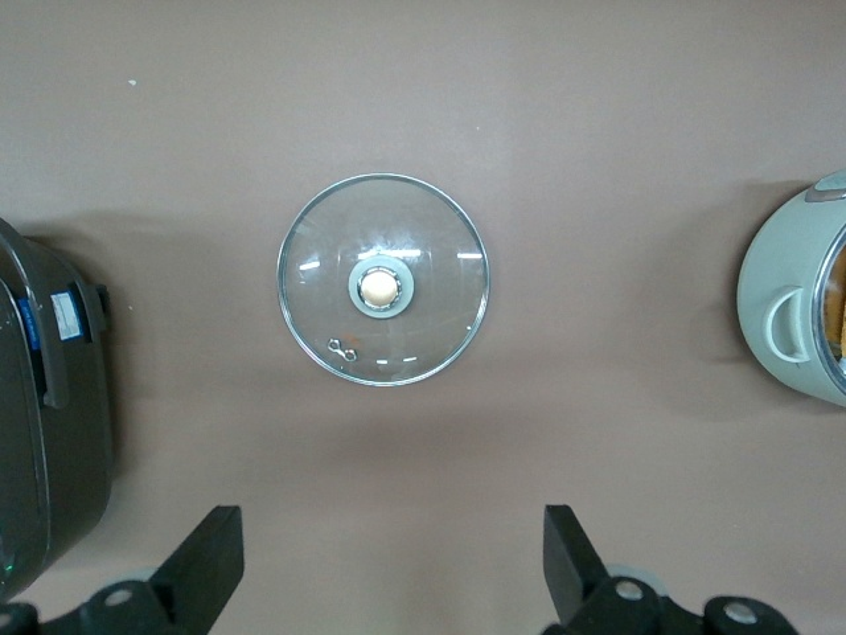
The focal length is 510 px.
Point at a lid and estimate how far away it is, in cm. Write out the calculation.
Location: (384, 271)
Edge pixels: (383, 173), (383, 384)
Size in pixels = 384 - 173 = 211 px
True size ≈ 23.9 cm
Distance from the camera = focal length * true size / size in pixels = 510 * 23.9 / 211 = 57.8 cm
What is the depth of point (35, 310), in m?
0.442
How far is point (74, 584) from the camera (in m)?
0.633
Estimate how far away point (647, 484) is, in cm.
62.4
